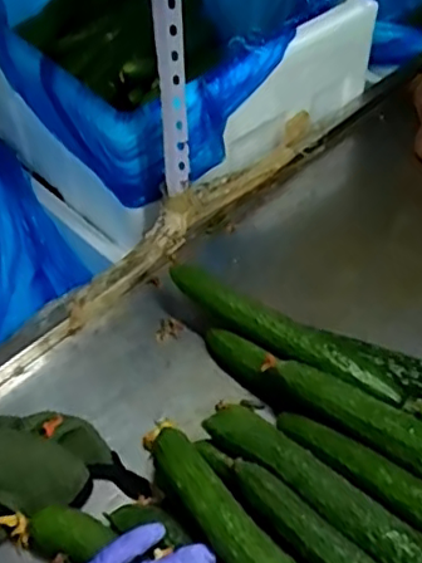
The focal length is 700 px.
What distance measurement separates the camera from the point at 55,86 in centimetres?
75.0

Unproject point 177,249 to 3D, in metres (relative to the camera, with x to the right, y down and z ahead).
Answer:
(-0.036, -0.035, 0.748)

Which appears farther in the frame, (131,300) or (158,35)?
(131,300)

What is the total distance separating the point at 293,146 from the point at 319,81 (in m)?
0.086

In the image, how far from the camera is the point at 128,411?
0.628 m

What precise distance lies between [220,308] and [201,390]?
0.254 feet

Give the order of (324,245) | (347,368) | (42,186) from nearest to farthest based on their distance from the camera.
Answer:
(347,368)
(324,245)
(42,186)

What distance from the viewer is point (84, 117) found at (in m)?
0.739

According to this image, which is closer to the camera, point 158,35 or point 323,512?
point 323,512

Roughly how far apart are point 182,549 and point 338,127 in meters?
0.581

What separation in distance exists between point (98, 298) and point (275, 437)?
25.0 cm

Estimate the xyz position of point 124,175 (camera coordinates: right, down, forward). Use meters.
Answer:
(-0.092, -0.113, 0.735)

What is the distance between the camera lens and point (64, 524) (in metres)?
0.518

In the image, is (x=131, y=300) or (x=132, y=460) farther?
(x=131, y=300)

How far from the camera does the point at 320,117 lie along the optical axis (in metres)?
0.880

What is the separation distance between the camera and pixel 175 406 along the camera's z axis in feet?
2.058

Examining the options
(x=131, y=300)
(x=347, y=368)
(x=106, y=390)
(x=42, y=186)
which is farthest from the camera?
(x=42, y=186)

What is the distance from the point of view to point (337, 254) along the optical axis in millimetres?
785

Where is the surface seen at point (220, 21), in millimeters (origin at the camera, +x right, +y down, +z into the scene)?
(15, -427, 1141)

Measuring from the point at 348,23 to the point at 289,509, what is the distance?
22.20 inches

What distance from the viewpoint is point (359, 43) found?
2.775 ft

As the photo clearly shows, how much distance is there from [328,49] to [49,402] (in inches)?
20.09

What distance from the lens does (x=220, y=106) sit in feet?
2.454
